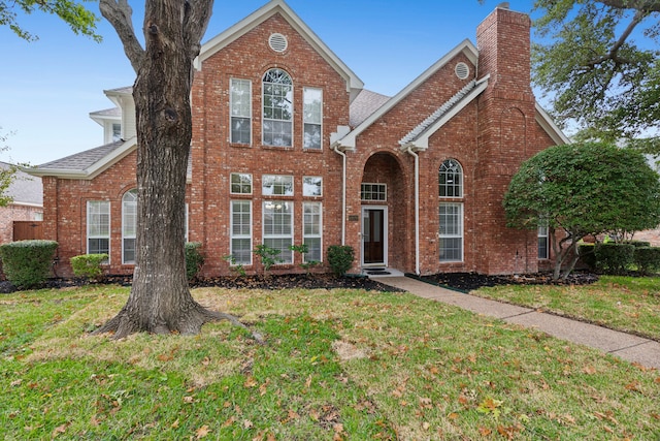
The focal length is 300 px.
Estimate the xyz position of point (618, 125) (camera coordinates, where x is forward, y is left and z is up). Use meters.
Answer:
(12.71, -12.38, 4.08)

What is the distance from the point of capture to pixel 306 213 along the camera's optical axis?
33.2ft

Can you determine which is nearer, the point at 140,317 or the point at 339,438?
the point at 339,438

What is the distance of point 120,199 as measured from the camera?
9547mm

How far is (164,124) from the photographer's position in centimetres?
439

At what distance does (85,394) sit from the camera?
2893mm

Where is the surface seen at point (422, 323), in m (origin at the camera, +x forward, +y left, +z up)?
(5.09, -1.59, -1.77)

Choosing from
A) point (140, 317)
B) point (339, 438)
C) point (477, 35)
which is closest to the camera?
point (339, 438)

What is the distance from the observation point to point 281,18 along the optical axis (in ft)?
32.0

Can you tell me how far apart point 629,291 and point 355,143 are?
8.43 meters

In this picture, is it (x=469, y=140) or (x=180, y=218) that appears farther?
(x=469, y=140)

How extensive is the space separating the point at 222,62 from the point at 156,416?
970 cm

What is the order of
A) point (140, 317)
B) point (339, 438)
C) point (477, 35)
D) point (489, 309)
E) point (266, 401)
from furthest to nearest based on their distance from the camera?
point (477, 35), point (489, 309), point (140, 317), point (266, 401), point (339, 438)

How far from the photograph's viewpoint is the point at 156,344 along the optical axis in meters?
4.01

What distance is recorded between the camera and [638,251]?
10930 mm

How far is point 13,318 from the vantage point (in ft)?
17.3

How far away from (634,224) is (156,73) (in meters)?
11.4

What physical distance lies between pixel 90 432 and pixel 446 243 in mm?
10132

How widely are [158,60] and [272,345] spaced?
4.40 m

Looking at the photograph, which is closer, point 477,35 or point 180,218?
point 180,218

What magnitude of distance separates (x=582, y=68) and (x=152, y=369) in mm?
17522

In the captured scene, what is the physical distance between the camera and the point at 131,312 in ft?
14.9

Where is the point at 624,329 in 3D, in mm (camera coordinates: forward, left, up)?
(4906, -4881, -1812)
